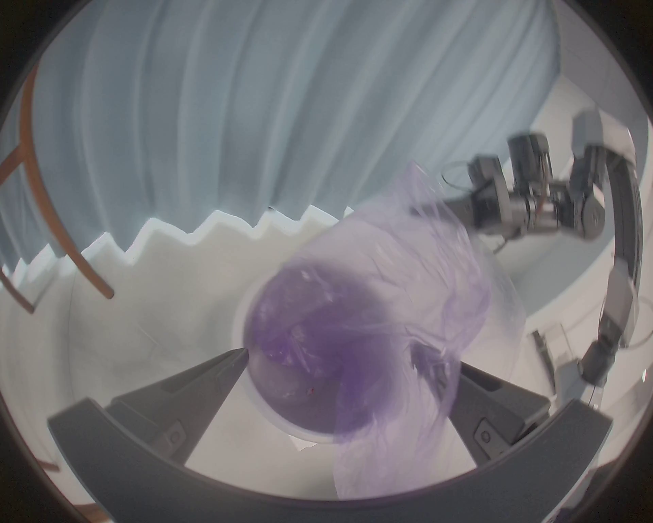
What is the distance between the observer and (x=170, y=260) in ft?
1.221

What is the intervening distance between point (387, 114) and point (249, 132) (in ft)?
1.391

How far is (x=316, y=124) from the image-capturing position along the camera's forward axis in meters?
0.388

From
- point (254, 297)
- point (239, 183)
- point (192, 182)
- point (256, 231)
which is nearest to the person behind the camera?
point (254, 297)

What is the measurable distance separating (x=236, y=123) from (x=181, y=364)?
0.528 metres

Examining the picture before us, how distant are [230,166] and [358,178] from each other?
0.431 m

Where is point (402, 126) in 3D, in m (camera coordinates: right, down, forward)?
(0.292, -0.524, 0.544)

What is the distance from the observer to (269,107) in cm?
28.3

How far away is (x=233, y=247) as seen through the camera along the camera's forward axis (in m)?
0.488

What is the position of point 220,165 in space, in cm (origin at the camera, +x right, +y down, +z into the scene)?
(-27.8, -25.3, 38.1)

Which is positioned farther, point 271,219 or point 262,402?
point 271,219

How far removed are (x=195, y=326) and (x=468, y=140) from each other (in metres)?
1.427

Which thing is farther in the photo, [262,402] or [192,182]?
[192,182]

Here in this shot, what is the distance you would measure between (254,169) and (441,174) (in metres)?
1.030

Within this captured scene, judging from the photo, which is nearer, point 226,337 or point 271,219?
point 226,337

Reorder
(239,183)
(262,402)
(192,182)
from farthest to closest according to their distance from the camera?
1. (239,183)
2. (192,182)
3. (262,402)

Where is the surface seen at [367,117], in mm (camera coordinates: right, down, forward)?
(128, -461, 457)

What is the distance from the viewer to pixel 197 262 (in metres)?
0.410

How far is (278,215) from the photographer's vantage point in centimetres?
60.5

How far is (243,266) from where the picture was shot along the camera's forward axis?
18.37 inches

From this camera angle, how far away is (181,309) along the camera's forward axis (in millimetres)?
324

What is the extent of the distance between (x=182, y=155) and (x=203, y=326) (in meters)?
0.370

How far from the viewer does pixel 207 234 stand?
0.470m
